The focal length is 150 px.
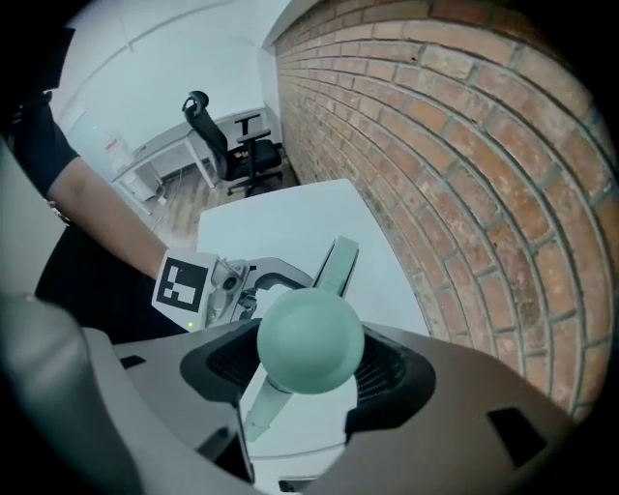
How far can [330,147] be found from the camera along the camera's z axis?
0.605m

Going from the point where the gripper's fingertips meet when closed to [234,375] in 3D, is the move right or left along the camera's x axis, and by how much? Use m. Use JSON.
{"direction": "left", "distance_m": 0.030}

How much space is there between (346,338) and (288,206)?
1.555 feet

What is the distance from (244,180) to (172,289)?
6.187ft

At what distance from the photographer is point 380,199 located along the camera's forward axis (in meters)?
0.407

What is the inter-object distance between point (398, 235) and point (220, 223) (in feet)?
1.875

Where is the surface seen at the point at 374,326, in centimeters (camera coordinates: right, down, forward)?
(3.9, 4.3, 7.4)

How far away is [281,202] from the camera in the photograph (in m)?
0.491

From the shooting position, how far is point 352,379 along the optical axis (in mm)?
272

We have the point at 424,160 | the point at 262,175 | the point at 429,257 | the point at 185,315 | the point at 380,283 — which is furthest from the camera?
the point at 262,175

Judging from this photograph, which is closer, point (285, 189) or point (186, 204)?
point (285, 189)

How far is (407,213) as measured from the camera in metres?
0.320

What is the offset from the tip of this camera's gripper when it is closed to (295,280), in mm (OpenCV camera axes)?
(-6, -15, 80)

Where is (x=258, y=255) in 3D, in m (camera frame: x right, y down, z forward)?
(-0.136, 0.012, 0.409)

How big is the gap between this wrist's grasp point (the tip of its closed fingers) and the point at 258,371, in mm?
308

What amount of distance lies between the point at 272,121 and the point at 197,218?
1.639 metres

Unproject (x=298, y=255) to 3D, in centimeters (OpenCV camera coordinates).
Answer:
(-2.1, 1.2, 40.8)

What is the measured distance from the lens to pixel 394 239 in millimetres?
395

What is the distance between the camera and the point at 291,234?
1.434 feet

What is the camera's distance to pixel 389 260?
39.6 cm

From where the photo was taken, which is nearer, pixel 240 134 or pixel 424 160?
pixel 424 160

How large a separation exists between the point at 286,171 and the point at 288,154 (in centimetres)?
25.5

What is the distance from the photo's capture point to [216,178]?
68.65 inches

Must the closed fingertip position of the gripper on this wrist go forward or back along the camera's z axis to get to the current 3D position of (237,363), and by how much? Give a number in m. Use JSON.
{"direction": "back", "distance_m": 0.045}

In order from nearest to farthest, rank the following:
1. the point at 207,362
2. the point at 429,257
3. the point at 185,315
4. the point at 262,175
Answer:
the point at 207,362 < the point at 185,315 < the point at 429,257 < the point at 262,175

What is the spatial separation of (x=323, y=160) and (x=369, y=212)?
1.537 feet
